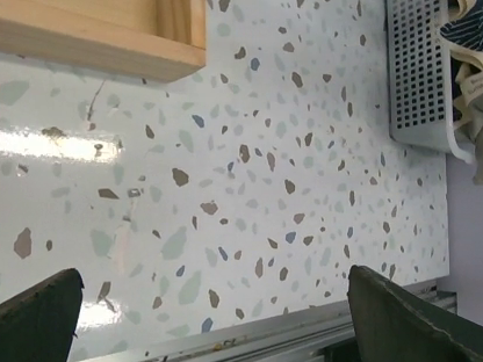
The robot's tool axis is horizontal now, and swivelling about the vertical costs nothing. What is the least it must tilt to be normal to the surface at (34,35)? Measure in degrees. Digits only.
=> 2
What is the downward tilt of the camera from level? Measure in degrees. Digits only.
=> 46
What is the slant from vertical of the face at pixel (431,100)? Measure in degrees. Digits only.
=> 20
